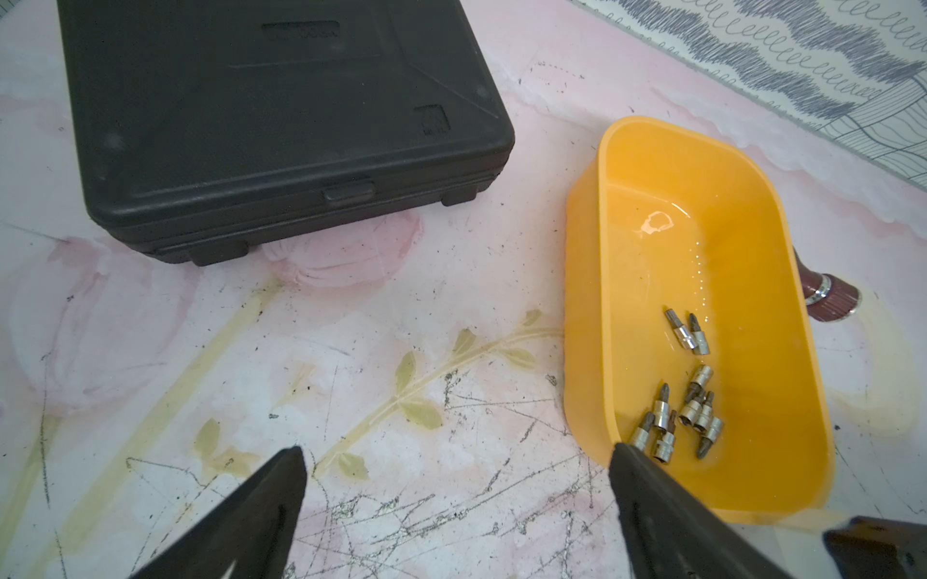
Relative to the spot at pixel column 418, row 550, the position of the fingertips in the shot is higher.
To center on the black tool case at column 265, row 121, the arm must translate left.
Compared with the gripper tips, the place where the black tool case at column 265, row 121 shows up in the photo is higher.
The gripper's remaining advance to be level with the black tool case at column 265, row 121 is 5.0 in.
